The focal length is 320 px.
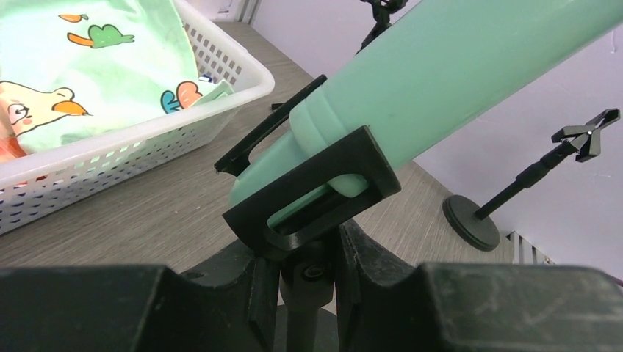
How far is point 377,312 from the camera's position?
5.2 cm

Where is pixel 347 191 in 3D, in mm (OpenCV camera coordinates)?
(9, 4, 83)

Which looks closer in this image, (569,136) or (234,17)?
(569,136)

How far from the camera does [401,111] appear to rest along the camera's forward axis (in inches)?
2.99

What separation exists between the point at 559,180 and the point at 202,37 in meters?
0.60

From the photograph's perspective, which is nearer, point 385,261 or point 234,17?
point 385,261

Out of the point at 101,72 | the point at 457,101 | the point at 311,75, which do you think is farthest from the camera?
the point at 311,75

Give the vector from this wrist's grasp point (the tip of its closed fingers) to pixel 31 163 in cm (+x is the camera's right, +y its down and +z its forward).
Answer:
(-13.8, -2.5, 0.8)

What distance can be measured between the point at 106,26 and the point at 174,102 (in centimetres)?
13.7

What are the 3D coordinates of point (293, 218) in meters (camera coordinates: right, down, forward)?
(-0.005, 0.011, 0.088)

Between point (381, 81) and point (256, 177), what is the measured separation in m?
0.04

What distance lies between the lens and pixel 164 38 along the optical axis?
361 mm

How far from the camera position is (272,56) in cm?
63.5

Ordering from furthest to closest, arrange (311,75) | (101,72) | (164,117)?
1. (311,75)
2. (101,72)
3. (164,117)

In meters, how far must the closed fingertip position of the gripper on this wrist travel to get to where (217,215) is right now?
0.19

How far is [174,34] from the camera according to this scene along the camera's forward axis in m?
0.36

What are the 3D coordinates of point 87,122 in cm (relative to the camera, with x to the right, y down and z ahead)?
(-16.5, -4.1, 23.3)

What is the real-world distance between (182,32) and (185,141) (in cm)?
14.1

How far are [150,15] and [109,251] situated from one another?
10.69 inches

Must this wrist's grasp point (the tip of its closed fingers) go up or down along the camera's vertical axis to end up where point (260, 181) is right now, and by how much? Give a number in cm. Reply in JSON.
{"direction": "up", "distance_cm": 1.7}

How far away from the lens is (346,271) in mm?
82

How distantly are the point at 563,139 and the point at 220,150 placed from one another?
1.453ft

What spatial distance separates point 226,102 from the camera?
271 millimetres

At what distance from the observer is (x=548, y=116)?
1.677 ft

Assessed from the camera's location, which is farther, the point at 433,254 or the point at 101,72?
the point at 433,254

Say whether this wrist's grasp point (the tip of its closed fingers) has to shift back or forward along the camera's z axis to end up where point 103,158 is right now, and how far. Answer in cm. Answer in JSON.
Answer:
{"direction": "forward", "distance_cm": 6.6}

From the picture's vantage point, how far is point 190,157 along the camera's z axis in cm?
35.2
